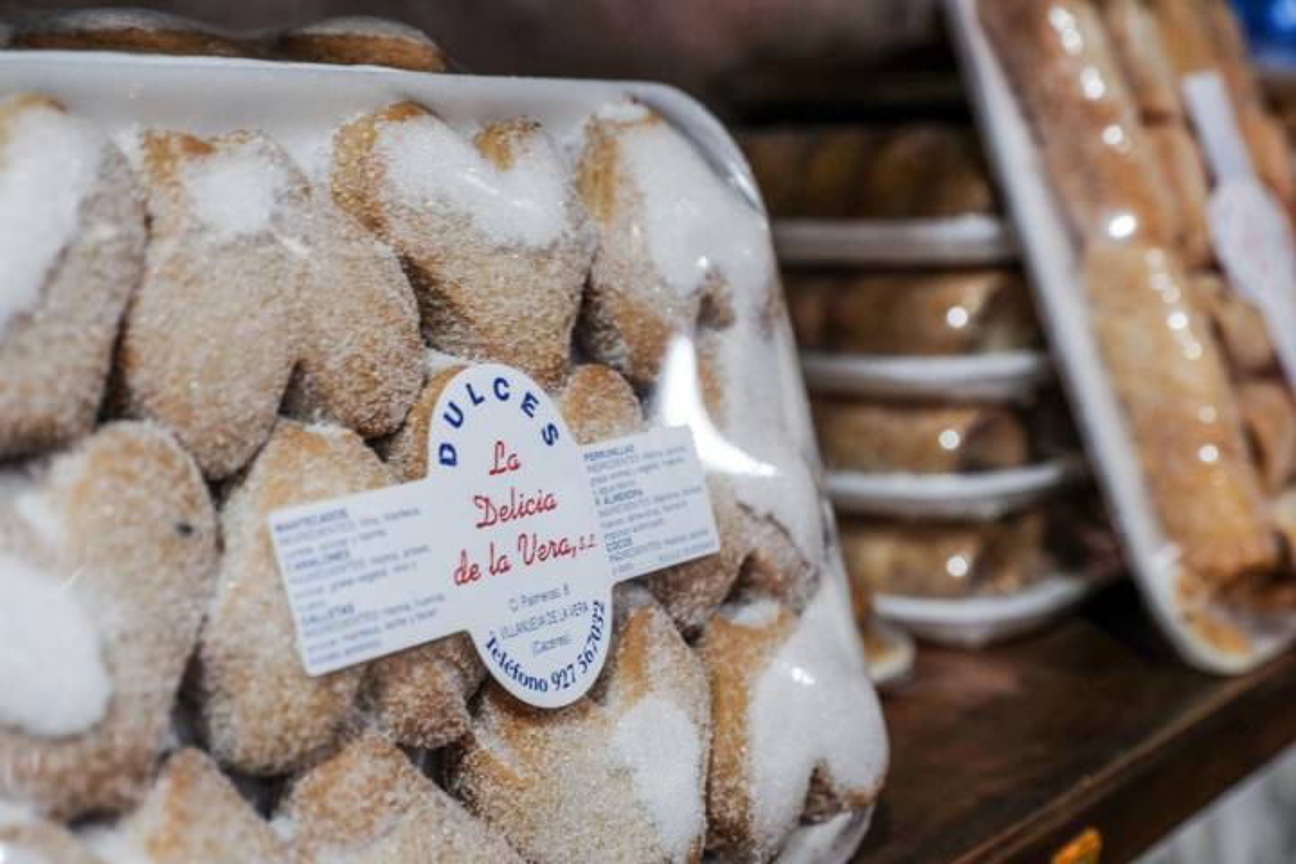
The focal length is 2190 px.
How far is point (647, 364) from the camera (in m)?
0.487
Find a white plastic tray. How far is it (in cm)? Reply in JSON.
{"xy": [953, 490], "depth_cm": 65.0}
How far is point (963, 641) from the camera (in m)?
0.668
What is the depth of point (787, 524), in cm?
50.4
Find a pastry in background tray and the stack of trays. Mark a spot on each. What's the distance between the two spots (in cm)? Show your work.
Pastry in background tray: at (1178, 411), depth ≈ 64.0 cm
Stack of trays: at (927, 382), depth ≈ 65.1 cm
Offset in the image plane ≈ 7.2 cm
Depth offset = 65.1 - 64.0 = 1.1 cm
Total distance = sqrt(offset in the image plane^2 + depth offset^2) = sqrt(7.2^2 + 1.1^2) = 7.3 cm
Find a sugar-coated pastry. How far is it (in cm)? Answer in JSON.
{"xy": [260, 612], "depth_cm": 41.3}
